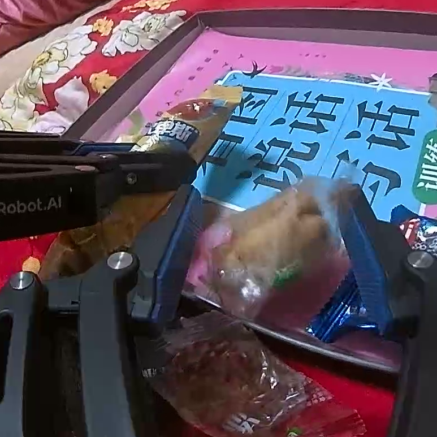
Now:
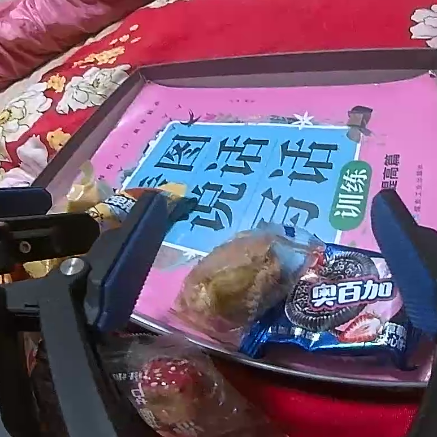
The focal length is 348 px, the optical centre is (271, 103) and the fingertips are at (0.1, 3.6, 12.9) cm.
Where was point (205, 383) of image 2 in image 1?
[252, 369]
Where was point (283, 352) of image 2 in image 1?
[359, 338]
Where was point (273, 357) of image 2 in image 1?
[345, 343]
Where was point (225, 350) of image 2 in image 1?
[276, 331]
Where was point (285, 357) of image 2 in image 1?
[360, 344]
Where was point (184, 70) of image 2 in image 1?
[247, 18]
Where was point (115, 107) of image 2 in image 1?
[168, 52]
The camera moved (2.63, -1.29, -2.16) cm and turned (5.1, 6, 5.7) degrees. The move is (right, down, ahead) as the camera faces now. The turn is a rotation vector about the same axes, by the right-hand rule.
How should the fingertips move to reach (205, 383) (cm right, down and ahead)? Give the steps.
Match in image 1: (252, 369)
Lens distortion: too large to triangulate
Depth ≈ 10.0 cm
Right of the camera ≈ -2.6 cm
Down from the camera ≈ 10.8 cm
Offset = (right, down, depth) − fingertips = (-2.6, 10.8, 10.0) − (0.1, 3.6, 12.9) = (-2.7, 7.2, -2.9) cm
Is that point where the fingertips would close? no
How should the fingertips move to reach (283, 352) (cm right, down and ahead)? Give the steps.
Match in image 1: (359, 338)
Lens distortion: too large to triangulate
Depth ≈ 11.2 cm
Right of the camera ≈ 0.5 cm
Down from the camera ≈ 9.9 cm
Offset = (right, down, depth) − fingertips = (0.5, 9.9, 11.2) − (0.1, 3.6, 12.9) = (0.4, 6.3, -1.7) cm
Is that point where the fingertips would close? no
